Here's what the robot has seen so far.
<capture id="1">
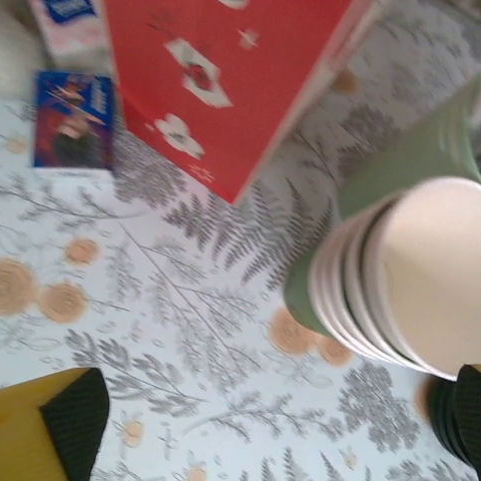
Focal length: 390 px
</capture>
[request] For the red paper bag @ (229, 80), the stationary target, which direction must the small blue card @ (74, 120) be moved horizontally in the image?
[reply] right
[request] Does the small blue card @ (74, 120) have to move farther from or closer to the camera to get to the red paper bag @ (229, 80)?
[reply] closer
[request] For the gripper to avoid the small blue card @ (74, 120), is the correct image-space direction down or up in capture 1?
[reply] down
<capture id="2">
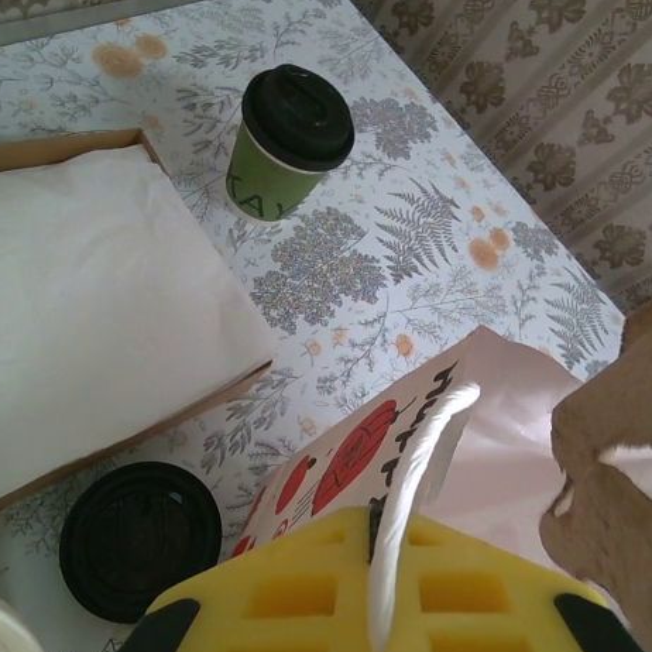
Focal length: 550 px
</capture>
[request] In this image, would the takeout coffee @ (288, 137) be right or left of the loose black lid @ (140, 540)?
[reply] right
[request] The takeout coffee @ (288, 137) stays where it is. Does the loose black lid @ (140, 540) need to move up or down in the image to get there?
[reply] up
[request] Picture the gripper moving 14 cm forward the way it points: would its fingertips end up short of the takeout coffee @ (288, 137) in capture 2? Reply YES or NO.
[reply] YES
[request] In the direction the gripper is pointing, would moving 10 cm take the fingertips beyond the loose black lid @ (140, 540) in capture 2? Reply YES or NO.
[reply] NO
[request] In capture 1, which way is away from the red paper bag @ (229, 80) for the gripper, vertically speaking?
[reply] down
